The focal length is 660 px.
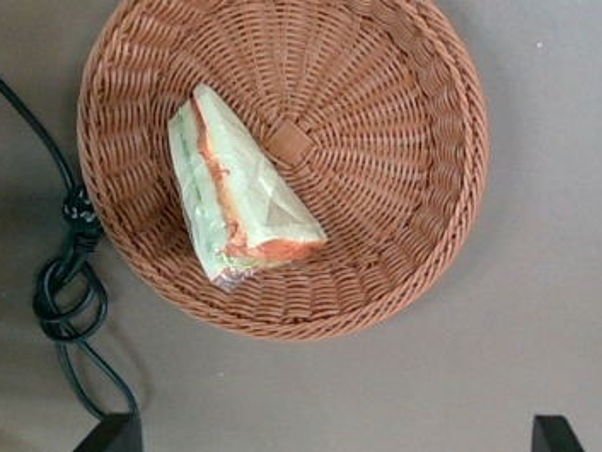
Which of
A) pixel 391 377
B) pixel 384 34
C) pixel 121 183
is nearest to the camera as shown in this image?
pixel 384 34

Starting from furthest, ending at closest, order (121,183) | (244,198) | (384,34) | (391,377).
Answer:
1. (391,377)
2. (121,183)
3. (384,34)
4. (244,198)

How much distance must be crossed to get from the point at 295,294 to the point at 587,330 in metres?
0.246

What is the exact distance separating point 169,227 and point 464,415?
0.299 m

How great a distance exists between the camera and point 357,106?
49.0cm

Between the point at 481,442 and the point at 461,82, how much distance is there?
1.081ft

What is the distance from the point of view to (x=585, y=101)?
1.565 feet

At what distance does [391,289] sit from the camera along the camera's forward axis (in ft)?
1.615

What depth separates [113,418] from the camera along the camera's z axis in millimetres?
150

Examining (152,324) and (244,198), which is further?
(152,324)

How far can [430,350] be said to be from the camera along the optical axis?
56.0 cm

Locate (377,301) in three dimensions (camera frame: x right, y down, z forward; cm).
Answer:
(5.8, 5.6, 49.3)

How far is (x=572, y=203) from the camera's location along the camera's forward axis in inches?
19.76

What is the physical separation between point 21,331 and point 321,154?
317 millimetres

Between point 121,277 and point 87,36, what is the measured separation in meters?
0.197

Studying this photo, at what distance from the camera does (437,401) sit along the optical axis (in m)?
0.574

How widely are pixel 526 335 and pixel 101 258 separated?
0.364m

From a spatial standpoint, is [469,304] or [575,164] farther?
[469,304]

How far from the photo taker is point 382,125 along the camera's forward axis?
0.492m

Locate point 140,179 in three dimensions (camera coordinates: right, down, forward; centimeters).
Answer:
(-12.1, -3.6, 53.0)

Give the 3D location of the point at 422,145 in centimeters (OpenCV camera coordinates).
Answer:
(9.2, -6.1, 49.4)

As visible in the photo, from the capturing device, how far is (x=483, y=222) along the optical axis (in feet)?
1.700

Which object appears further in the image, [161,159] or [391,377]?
[391,377]
